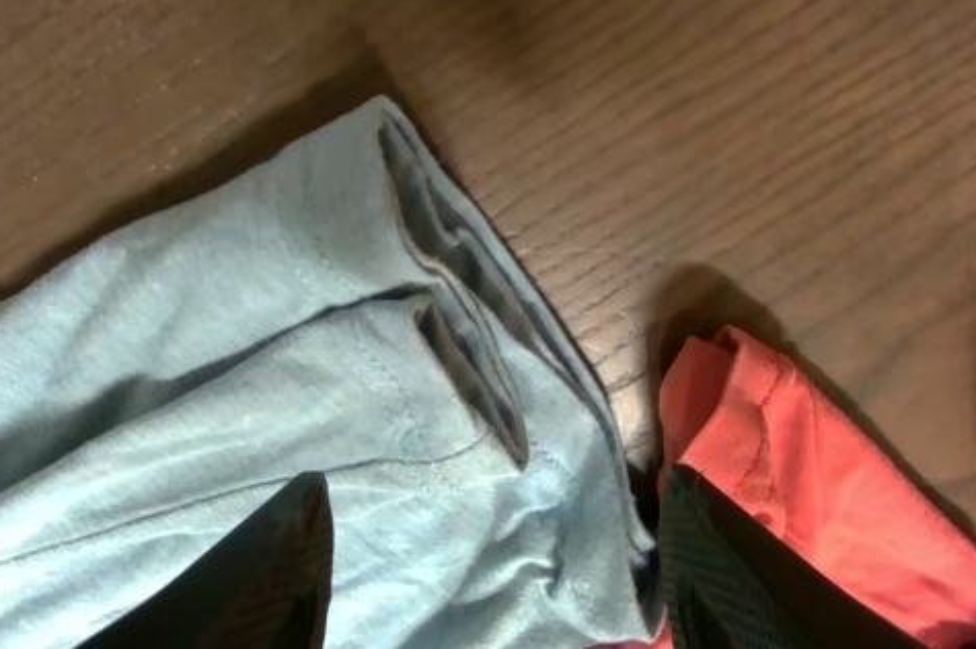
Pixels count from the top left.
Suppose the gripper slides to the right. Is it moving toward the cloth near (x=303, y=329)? No.
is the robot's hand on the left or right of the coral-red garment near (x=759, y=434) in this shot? Left.
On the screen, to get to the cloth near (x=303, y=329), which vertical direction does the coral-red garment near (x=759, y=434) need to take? Up.
